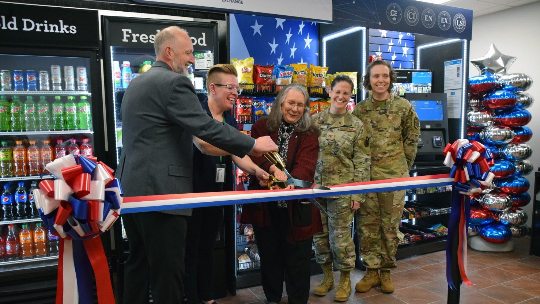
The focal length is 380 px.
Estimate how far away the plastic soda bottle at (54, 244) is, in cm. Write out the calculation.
Opposite edges: (49, 230), (51, 256)
Actual size ≈ 21.6 cm
Apparent size = √((51 − 49)² + (256 − 230)²) = 26 px
Depth = focal length × actual size ÷ apparent size = 380 × 21.6 ÷ 26 = 315.7 cm
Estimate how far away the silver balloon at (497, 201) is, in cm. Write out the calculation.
Opposite edges: (478, 201), (513, 201)
Actual size ≈ 38.4 cm
Apparent size = 513 − 478 = 35 px
Depth = focal length × actual size ÷ apparent size = 380 × 38.4 ÷ 35 = 416.9 cm
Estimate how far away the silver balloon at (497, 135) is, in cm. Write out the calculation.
Opposite edges: (479, 135), (514, 135)
Actual size ≈ 38.3 cm
Apparent size = 514 − 479 = 35 px
Depth = focal length × actual size ÷ apparent size = 380 × 38.3 ÷ 35 = 415.8 cm
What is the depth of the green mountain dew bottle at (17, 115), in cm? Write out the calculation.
Opposite edges: (16, 95), (17, 131)
Actual size ≈ 28.3 cm
Apparent size = √((17 − 16)² + (131 − 95)²) = 36 px
Depth = focal length × actual size ÷ apparent size = 380 × 28.3 ÷ 36 = 298.7 cm
